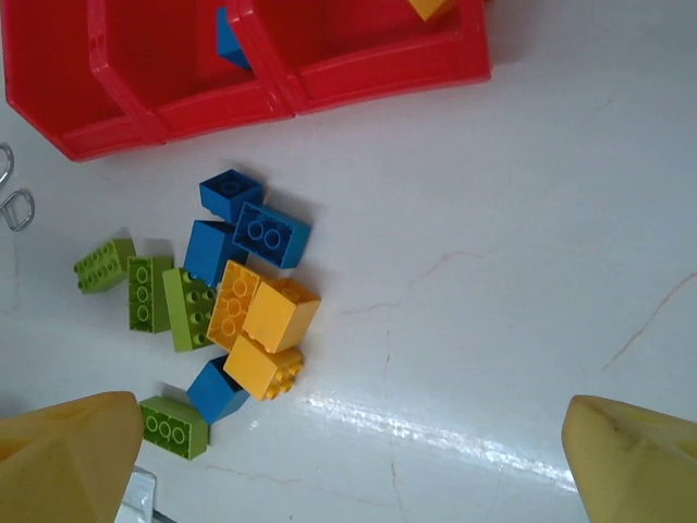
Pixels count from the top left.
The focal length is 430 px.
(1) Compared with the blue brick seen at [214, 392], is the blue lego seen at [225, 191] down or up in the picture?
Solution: up
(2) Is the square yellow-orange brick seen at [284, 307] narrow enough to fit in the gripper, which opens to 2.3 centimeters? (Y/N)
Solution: N
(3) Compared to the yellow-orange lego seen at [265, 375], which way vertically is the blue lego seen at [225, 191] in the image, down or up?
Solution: up
